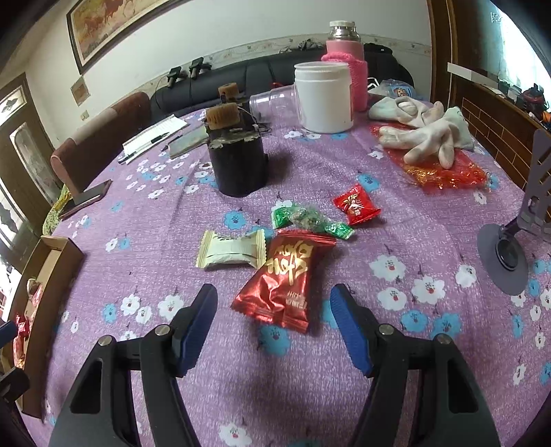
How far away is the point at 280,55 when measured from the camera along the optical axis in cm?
101.2

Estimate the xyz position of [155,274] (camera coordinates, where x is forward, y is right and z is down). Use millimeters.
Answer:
(175, -112, 41)

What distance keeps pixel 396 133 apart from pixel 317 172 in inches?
5.13

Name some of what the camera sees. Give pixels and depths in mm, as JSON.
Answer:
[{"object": "large red foil packet", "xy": [281, 277], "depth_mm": 132}, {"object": "green twisted candy", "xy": [308, 220], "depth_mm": 165}, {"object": "small red candy", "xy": [356, 205], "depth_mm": 164}, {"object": "black jar", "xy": [239, 162], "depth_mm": 196}, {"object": "purple flowered bench", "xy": [396, 220], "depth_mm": 157}, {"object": "cream wrapped bar", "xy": [232, 253], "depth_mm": 155}]

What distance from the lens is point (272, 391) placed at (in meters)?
0.10

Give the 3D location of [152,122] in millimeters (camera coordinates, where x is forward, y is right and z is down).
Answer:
(1270, -936, -839)

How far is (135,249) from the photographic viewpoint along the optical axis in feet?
0.66

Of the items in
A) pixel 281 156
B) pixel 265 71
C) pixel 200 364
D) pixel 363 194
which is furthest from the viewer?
pixel 265 71

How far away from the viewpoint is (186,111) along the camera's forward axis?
120.7cm

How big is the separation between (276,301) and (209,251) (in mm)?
72

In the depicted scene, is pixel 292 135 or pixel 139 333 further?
pixel 292 135

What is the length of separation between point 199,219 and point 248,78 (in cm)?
125.6

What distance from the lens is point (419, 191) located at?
0.17 meters

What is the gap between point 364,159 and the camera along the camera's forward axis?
0.21 metres

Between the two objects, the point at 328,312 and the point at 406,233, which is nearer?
the point at 328,312

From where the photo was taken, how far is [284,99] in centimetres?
29.2

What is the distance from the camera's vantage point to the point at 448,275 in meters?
0.11

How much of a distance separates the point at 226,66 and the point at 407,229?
5.071 feet
